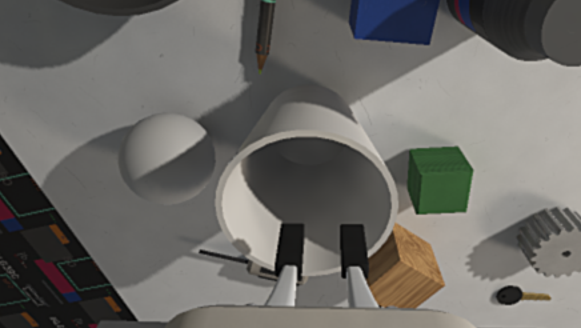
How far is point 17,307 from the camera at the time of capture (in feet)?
5.00

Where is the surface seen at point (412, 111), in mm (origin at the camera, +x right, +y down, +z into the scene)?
(78, -33, 243)

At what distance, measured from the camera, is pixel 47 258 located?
138.4 cm

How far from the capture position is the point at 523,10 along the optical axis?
13.9 cm

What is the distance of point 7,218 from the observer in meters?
1.30

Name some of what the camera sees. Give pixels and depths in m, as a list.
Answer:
- gear (559,242): 0.261 m
- cup (305,182): 0.250 m
- bottle (540,2): 0.130 m
- ball (167,159): 0.213 m

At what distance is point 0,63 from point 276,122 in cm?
18.1

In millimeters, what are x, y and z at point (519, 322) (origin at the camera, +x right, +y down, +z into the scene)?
(205, 141, 341)

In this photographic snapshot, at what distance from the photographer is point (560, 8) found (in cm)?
12.4

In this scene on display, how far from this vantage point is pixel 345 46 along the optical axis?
0.22m

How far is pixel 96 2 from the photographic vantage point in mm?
187

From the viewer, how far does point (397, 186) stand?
0.27 meters
